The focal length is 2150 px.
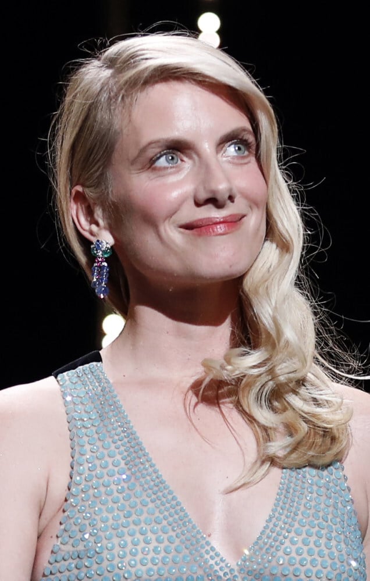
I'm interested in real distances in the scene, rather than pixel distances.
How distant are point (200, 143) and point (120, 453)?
58 centimetres

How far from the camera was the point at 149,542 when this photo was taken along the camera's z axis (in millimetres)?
3625

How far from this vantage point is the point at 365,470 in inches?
156

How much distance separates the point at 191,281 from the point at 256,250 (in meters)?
0.16

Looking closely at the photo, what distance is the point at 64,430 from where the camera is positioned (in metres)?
3.85

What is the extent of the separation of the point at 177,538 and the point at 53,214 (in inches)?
93.4

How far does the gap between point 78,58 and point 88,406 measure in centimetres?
156

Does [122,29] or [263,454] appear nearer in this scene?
[263,454]

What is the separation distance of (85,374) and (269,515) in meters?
0.53

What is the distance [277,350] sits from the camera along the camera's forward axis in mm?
4012

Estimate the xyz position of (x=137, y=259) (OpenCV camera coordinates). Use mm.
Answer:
(-90, -59, 4008)

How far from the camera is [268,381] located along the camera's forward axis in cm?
400

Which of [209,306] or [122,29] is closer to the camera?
[209,306]

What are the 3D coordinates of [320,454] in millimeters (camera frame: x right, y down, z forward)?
(245, 296, 3873)

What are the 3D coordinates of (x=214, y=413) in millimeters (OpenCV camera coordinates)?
(56, 229, 4012)

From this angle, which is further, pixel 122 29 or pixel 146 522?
pixel 122 29

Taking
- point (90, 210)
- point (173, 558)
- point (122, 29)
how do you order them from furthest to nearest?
point (122, 29) → point (90, 210) → point (173, 558)

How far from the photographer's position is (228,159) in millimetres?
3990

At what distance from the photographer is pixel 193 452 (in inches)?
152

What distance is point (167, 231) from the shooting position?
3.87 m

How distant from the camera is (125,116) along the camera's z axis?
4.04 metres

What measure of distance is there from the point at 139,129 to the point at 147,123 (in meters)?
0.02

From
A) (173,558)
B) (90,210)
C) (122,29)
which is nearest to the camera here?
(173,558)
